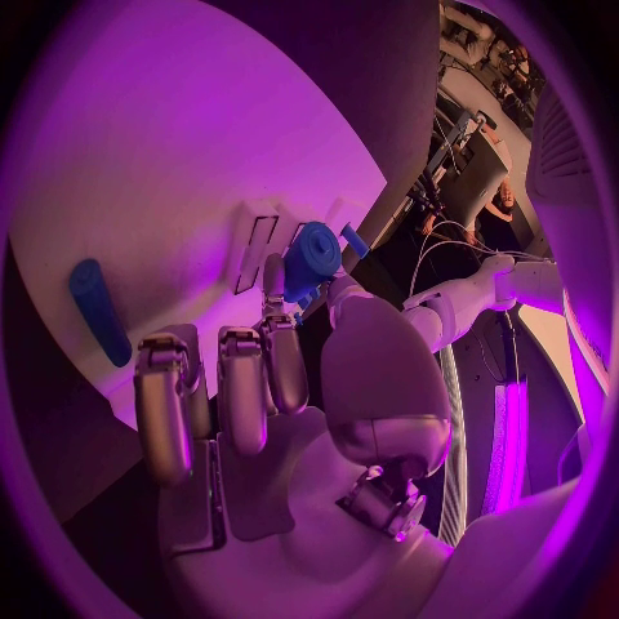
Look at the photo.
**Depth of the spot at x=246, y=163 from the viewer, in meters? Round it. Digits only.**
0.07

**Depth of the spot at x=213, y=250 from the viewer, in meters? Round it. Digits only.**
0.09

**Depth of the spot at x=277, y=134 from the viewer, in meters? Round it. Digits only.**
0.07

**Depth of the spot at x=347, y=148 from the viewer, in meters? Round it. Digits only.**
0.12

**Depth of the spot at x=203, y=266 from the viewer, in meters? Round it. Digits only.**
0.09

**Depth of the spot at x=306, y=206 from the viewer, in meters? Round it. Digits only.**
0.13

